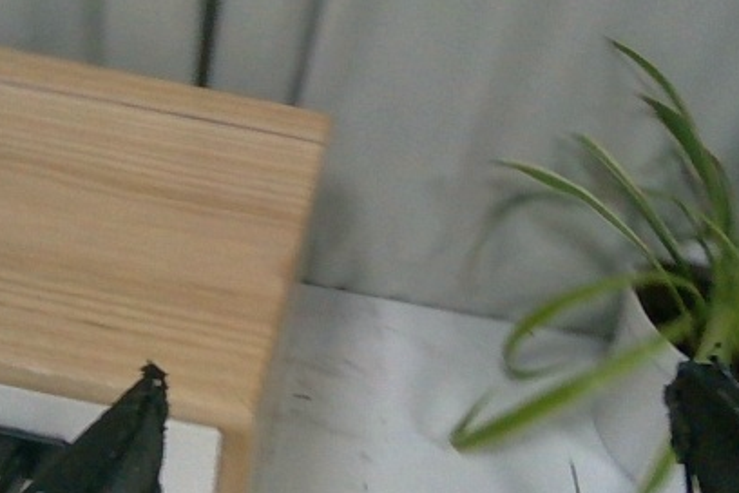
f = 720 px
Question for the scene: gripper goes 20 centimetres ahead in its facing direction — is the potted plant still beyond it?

Yes.

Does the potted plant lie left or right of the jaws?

Right.

